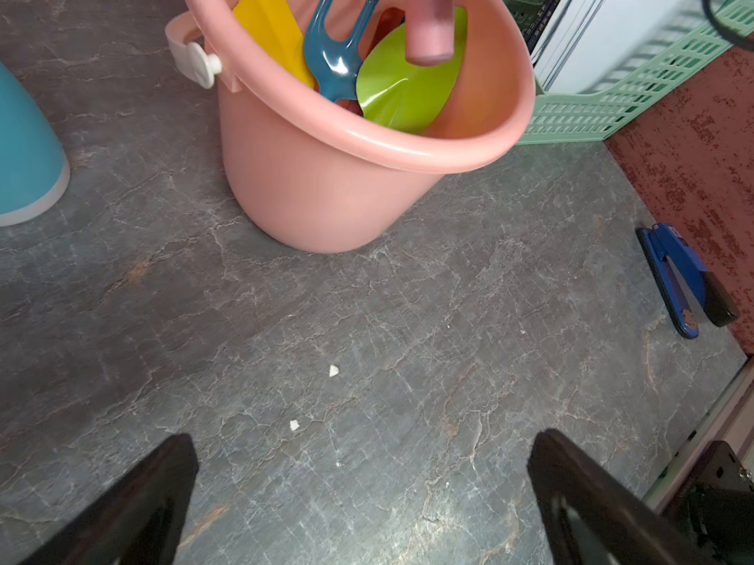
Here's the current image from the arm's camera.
1. Looking at this frame, how far are the fingertips from the green trowel? Not visible? Then just say skip.
Approx. 26.8 cm
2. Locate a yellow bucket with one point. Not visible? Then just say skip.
skip
3. Find a pink bucket. Give the pixel, then the depth in cm. Not visible? Then just say skip.
(408,148), 16.2 cm
4. Find the yellow scoop. Give the pixel, then the depth in cm. Not visible? Then just say skip.
(270,21), 25.8 cm
